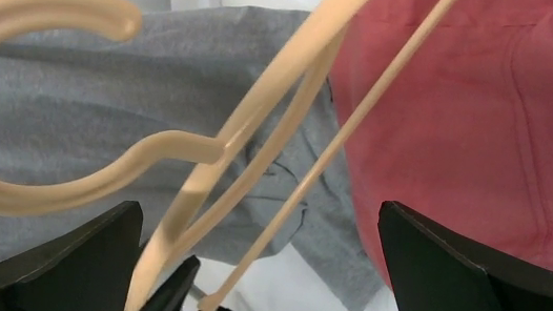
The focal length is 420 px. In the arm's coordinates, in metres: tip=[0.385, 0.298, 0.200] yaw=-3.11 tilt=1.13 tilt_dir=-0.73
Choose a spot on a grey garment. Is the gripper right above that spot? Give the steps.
Grey garment: at (47, 107)
Going straight down, the gripper lands at: (492, 156)
Gap right in the image ≈ -0.258 m
Gap up in the image ≈ 0.019 m
Image right, in the arm's axes = (cos(yaw), sin(yaw)) = (cos(-3.11), sin(-3.11)) = (-1.000, -0.032)
Image up, in the arm's axes = (-sin(yaw), cos(yaw)) = (0.032, -1.000)
Move = gap right × image right + gap up × image up = -0.258 × (-1.000, -0.032) + 0.019 × (0.032, -1.000) = (0.259, -0.011) m
New position = tip + move = (0.385, 0.298) + (0.259, -0.011) = (0.644, 0.287) m
Distance to move = √(0.259² + (-0.011)²) = 0.259 m
Lined up (within 0.02 m)? 0.259 ≥ 0.02, so no
